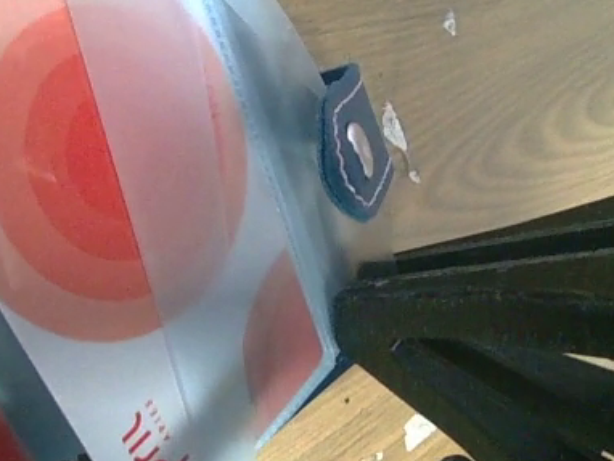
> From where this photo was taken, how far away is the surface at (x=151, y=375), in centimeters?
roughly 9.5 centimeters
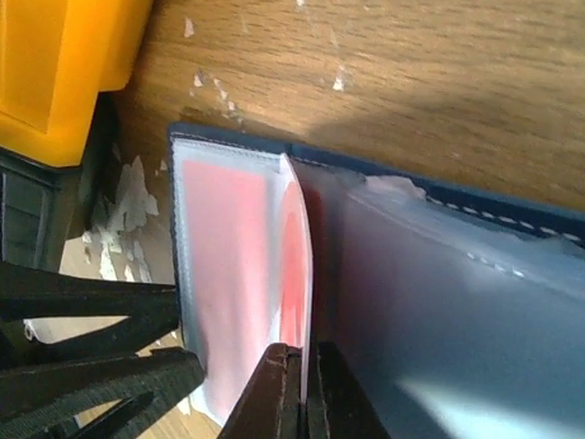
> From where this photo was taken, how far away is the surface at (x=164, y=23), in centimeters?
roughly 15.6 centimeters
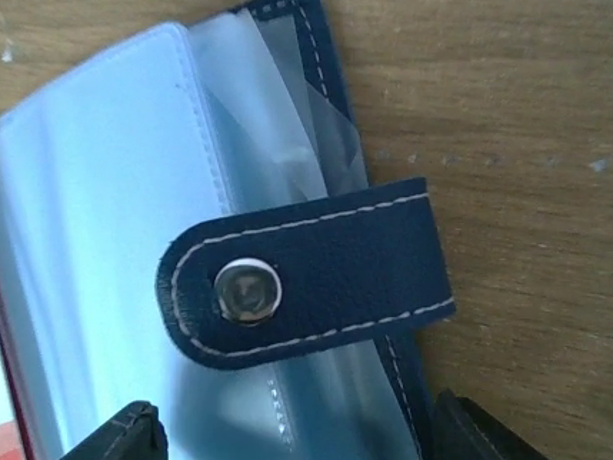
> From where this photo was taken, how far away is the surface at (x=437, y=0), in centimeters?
roughly 9.5 centimeters
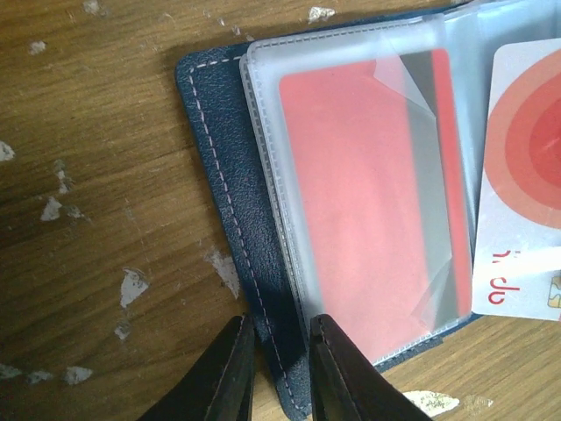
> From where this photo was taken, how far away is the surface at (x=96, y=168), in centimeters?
roughly 8.2 centimeters
